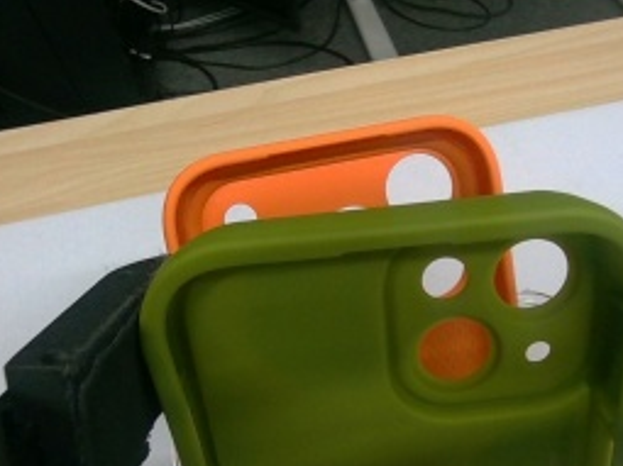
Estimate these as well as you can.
Q1. The spot at pixel [13, 189] vs the spot at pixel [550, 396], which is nearer the lens? Answer in a sentence.
A1. In the depth comparison of the spot at pixel [13, 189] and the spot at pixel [550, 396], the closer one is the spot at pixel [550, 396].

Q2. I want to know how far the spot at pixel [155, 42] is from the camera. Answer in a sentence.
A2. The spot at pixel [155, 42] sits 1.505 m from the camera.

Q3. As seen in the photo, which lies farther from the camera: the spot at pixel [199, 169] or the spot at pixel [609, 315]? Answer in a sentence.
A3. Given the spot at pixel [199, 169] and the spot at pixel [609, 315], the farther one from the lens is the spot at pixel [199, 169].

Q4. Camera-to-spot at pixel [223, 198] range? Answer in a sentence.
A4. Seen from the camera, the spot at pixel [223, 198] lies at a depth of 0.106 m.

Q5. Depth of the spot at pixel [497, 18] from the viewer? Answer in a sentence.
A5. The spot at pixel [497, 18] has a depth from the camera of 1.484 m.

